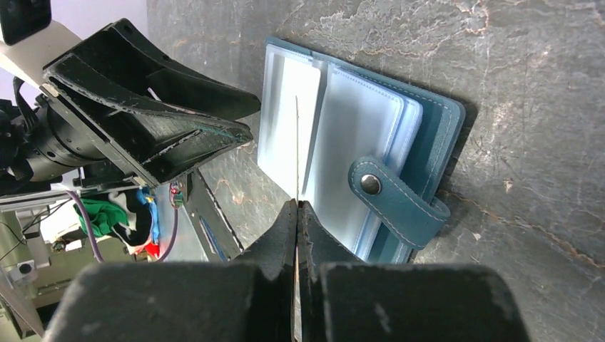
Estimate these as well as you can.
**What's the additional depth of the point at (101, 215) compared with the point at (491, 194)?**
Close to 75.4 cm.

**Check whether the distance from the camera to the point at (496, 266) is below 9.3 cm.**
No

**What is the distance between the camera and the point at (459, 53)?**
Approximately 11.6 cm.

